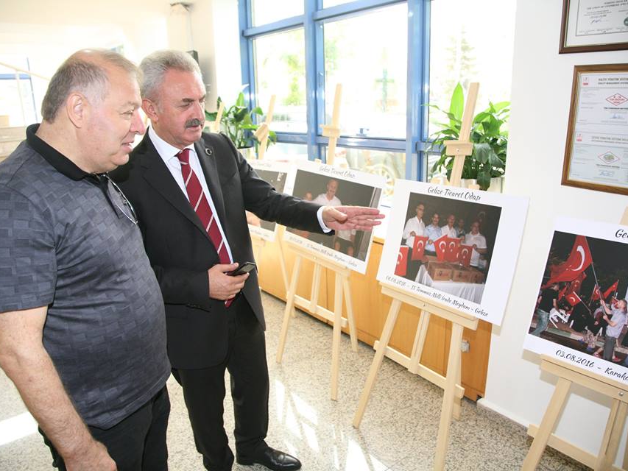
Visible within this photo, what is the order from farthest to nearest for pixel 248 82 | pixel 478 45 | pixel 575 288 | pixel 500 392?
pixel 248 82 → pixel 478 45 → pixel 500 392 → pixel 575 288

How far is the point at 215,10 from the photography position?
172 inches

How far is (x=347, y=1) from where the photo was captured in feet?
11.4

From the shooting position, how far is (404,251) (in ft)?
6.46

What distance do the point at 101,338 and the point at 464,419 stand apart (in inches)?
74.7

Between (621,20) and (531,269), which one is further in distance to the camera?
(531,269)

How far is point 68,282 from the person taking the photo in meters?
1.04

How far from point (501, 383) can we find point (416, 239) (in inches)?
37.2

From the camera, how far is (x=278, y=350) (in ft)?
9.50

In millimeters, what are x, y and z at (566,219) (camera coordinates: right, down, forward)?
(840, -53, 1486)

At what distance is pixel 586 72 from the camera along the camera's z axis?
1.72 meters

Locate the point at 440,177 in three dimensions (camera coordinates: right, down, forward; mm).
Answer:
(705, -322, 2485)

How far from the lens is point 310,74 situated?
12.8ft

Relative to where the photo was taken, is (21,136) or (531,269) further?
(21,136)

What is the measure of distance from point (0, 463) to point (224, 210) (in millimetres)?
1745

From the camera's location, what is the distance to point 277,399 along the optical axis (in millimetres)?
2548

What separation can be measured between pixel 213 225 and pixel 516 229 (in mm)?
1096

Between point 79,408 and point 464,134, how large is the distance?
1.63 meters

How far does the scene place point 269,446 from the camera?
2.08 metres

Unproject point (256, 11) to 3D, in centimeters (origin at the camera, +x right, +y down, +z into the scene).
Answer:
(-59, -229, 455)

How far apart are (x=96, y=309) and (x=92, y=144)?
1.32 ft

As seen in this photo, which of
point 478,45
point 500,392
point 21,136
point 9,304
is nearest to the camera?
point 9,304

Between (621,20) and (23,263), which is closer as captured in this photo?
(23,263)
